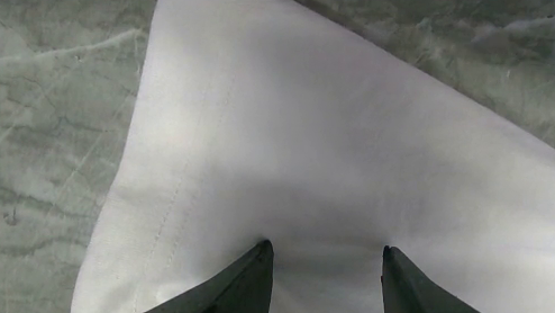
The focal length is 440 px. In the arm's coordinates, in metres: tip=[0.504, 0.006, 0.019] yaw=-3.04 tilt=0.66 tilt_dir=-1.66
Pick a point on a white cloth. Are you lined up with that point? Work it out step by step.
White cloth: at (279, 128)
Going straight down, the gripper lands at: (324, 249)
Gap right in the image ≈ -0.015 m
Gap up in the image ≈ 0.043 m
Image right, in the arm's axes = (cos(yaw), sin(yaw)) = (cos(-3.04), sin(-3.04)) = (-0.995, -0.101)
Image up, in the arm's axes = (-sin(yaw), cos(yaw)) = (0.101, -0.995)
Move = gap right · image right + gap up · image up = -0.015 · (-0.995, -0.101) + 0.043 · (0.101, -0.995) = (0.019, -0.041) m
Target = tip + move = (0.504, 0.006) + (0.019, -0.041) = (0.523, -0.035) m
Length of the move = √(0.019² + (-0.041)²) = 0.045 m
Lined up (within 0.02 m)? 0.045 ≥ 0.02, so no
